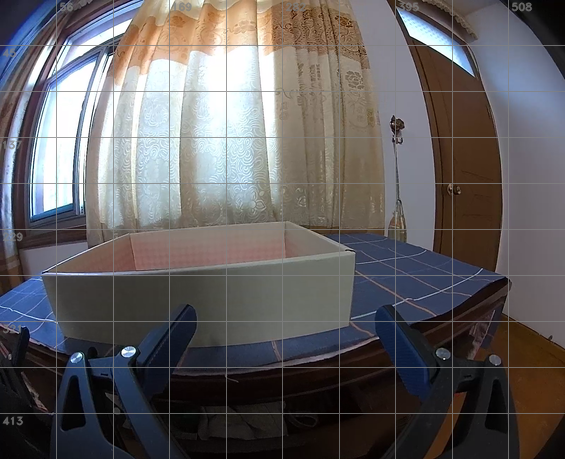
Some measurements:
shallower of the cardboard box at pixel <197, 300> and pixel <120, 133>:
The cardboard box at pixel <197, 300>
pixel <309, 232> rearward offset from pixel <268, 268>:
14.0 centimeters
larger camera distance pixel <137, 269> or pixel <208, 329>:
Pixel <137, 269>
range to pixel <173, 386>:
14.4 centimeters
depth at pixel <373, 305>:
25.3 centimeters
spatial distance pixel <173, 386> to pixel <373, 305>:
24.4 centimeters
